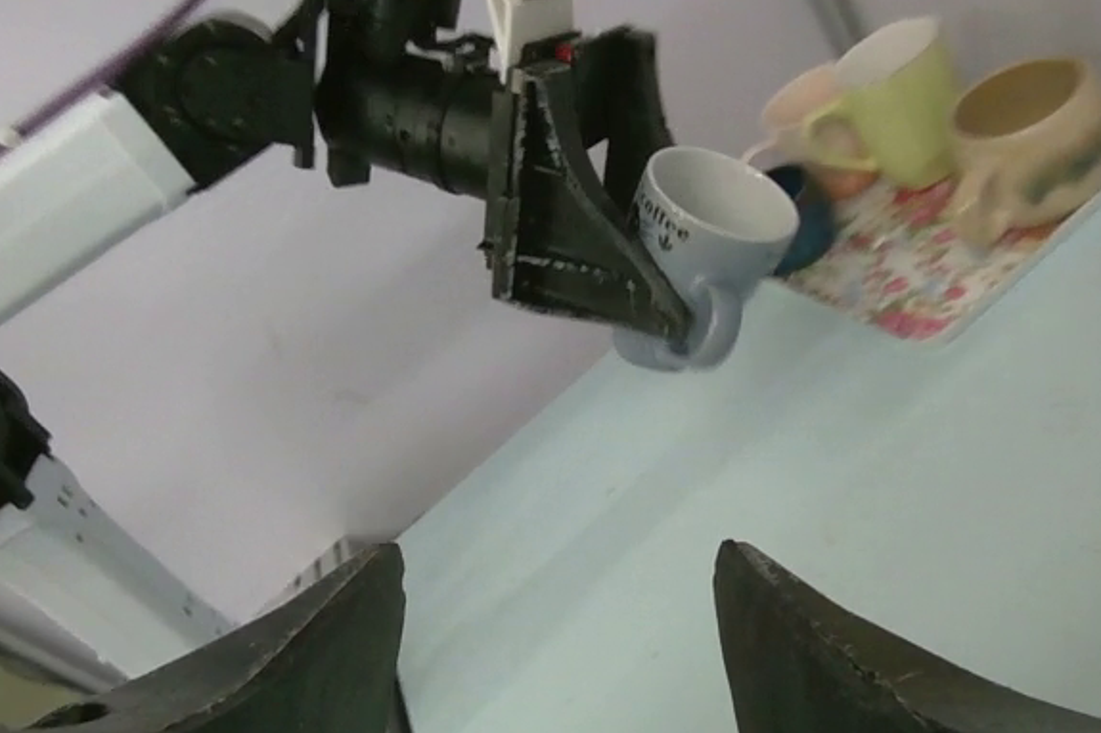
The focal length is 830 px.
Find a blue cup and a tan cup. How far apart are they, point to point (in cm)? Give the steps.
Blue cup: at (816, 219), depth ≈ 68.4 cm
Tan cup: at (1031, 117), depth ≈ 54.7 cm
Gap in the image plane ≈ 10.7 cm
Depth gap = 68.4 − 54.7 = 13.7 cm
Distance = √(gap in the image plane² + depth gap²) = √(10.7² + 13.7²) = 17.4 cm
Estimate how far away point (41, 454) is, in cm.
46.4
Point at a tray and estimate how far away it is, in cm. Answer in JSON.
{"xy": [902, 274], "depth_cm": 63.2}
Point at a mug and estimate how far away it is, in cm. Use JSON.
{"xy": [897, 69], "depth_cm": 60.4}
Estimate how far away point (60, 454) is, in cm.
76.7
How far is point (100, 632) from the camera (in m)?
0.488
